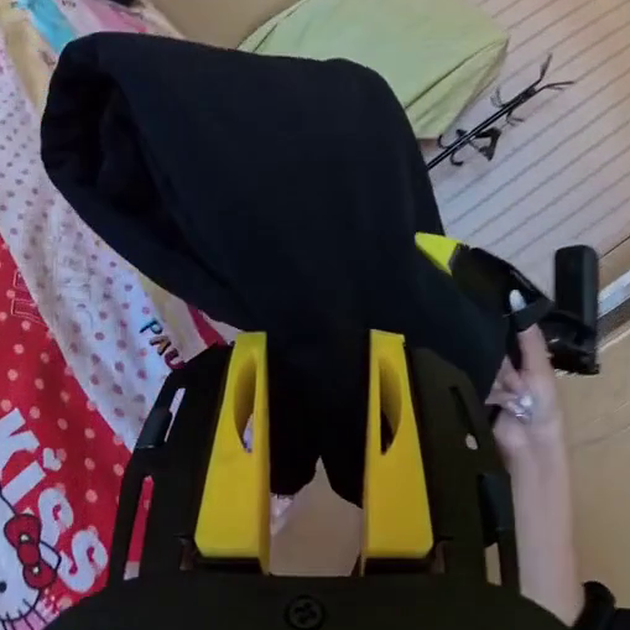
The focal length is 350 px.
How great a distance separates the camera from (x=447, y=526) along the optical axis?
60 mm

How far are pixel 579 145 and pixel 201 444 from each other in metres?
2.51

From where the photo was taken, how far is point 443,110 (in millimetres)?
1788

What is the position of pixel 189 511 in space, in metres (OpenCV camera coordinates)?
(-0.027, 0.041, 0.063)

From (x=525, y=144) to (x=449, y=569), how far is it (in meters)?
2.42

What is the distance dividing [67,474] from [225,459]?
0.29 m

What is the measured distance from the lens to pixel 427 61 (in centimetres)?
160.7

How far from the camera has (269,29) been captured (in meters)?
1.72

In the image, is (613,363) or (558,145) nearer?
(613,363)

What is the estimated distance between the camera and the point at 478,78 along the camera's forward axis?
1.65 m

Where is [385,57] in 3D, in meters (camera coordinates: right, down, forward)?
(0.379, -1.444, 1.638)

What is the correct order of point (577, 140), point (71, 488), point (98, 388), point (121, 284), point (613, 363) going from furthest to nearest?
point (577, 140) > point (613, 363) > point (121, 284) > point (98, 388) > point (71, 488)

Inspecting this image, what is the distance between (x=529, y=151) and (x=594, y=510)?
198.9 cm

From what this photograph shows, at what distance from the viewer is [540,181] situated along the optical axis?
1.84 meters

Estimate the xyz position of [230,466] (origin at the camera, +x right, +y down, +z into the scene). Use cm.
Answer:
(-1.9, 3.4, 7.3)

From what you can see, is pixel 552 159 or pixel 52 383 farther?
pixel 552 159

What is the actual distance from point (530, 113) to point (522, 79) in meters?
0.22

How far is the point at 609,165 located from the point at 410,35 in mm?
1428

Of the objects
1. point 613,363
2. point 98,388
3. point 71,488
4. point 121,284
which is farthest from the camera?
point 613,363

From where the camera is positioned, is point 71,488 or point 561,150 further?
point 561,150

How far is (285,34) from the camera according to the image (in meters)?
1.71

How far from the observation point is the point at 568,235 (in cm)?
187.3

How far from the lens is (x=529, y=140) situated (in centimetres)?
177.2
